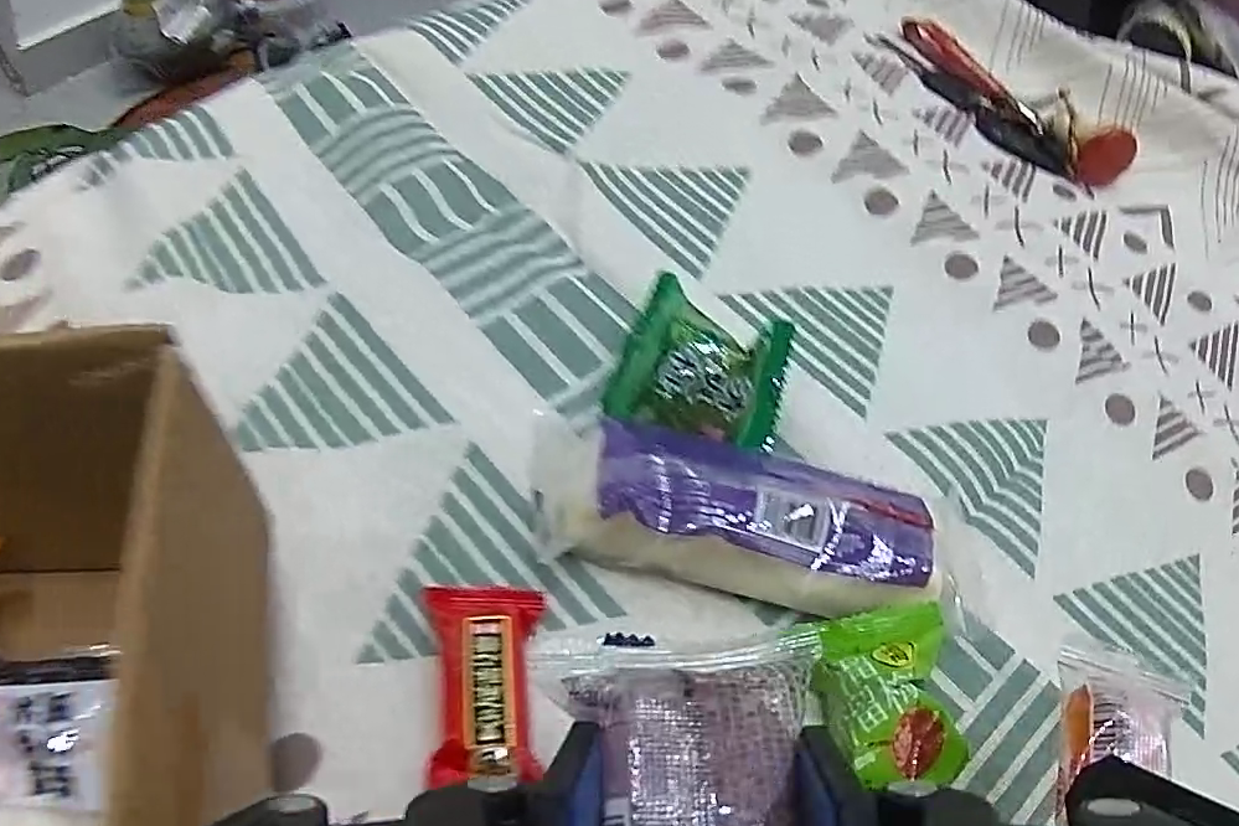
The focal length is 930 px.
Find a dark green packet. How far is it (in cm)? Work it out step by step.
Location: (705, 370)
Edges: (624, 338), (780, 402)
Size in pixels = √((780 − 624)² + (402 − 338)²) = 169 px
Actual size ≈ 5.4 cm
Depth = focal length × actual size ÷ size in pixels = 930 × 5.4 ÷ 169 = 29.7 cm
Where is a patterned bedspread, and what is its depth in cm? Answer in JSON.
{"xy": [1089, 345], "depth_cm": 37.6}
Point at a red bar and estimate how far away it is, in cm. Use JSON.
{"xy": [484, 686], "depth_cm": 23.0}
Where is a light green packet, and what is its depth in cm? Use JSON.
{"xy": [884, 705], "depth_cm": 23.6}
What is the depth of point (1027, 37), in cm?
49.3
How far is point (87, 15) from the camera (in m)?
0.904
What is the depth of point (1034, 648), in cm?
28.3
